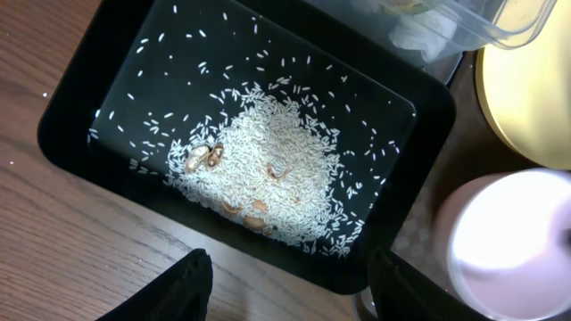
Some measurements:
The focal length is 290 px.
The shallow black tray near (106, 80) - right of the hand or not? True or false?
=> false
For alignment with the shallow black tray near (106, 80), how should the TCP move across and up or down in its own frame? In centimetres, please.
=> left by 14.5 cm, up by 2.9 cm
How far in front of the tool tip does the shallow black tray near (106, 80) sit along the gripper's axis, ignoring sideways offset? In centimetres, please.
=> 16.4 cm
